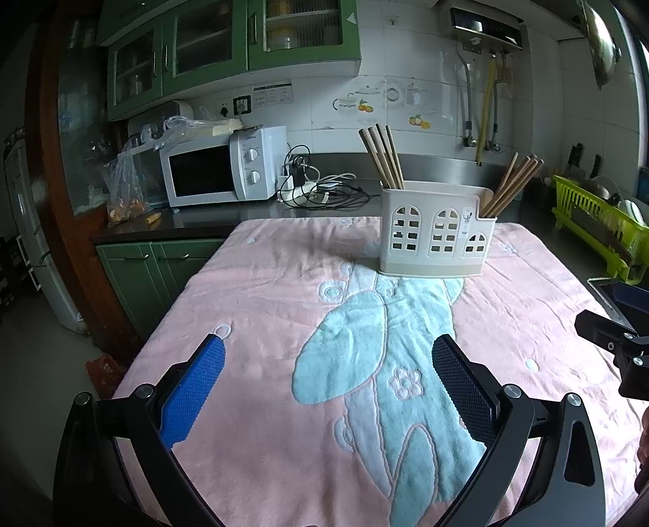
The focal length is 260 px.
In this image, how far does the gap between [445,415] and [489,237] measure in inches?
11.57

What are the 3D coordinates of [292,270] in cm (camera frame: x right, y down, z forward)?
(-5.4, 1.2, 43.3)

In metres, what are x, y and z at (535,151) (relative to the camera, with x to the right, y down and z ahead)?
(0.943, -0.506, 0.777)

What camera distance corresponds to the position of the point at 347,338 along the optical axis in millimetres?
298

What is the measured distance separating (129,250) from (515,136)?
1748mm

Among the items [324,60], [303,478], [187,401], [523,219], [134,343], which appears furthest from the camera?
[134,343]

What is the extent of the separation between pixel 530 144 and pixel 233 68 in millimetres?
1239

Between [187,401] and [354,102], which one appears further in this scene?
[354,102]

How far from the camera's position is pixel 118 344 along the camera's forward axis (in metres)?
0.971

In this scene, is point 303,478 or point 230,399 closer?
point 303,478

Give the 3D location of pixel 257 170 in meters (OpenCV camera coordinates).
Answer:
(-0.216, -0.300, 0.772)

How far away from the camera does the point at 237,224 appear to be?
2.291 feet

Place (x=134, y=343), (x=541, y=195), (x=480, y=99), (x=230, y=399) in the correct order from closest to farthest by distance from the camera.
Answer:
1. (x=230, y=399)
2. (x=541, y=195)
3. (x=480, y=99)
4. (x=134, y=343)

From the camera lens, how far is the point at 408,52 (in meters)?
0.782

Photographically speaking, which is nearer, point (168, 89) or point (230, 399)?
point (230, 399)

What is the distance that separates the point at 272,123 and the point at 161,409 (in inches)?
46.42

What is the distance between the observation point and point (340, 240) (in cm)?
52.7

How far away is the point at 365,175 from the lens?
42.68 inches

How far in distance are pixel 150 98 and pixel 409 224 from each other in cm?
105.1

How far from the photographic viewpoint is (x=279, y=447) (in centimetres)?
18.4

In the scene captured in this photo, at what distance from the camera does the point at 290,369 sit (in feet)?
0.863

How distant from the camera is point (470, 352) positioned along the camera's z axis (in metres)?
0.260

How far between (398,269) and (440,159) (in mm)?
874
